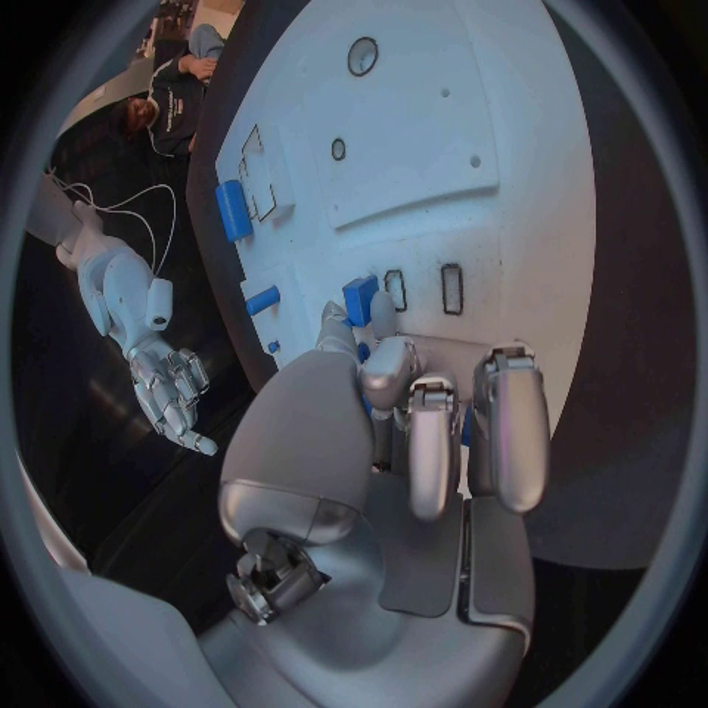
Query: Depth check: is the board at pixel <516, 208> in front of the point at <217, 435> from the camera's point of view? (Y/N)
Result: Y
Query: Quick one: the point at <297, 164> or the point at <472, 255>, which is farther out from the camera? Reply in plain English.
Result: The point at <297, 164> lies farther out.
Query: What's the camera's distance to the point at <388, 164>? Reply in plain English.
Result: 0.088 m or so.
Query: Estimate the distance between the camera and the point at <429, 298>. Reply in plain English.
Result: It's roughly 0.117 m from the lens.
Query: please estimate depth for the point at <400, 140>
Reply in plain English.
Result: It's about 0.078 m away.
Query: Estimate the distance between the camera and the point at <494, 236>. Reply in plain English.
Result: I'd say 0.078 m.
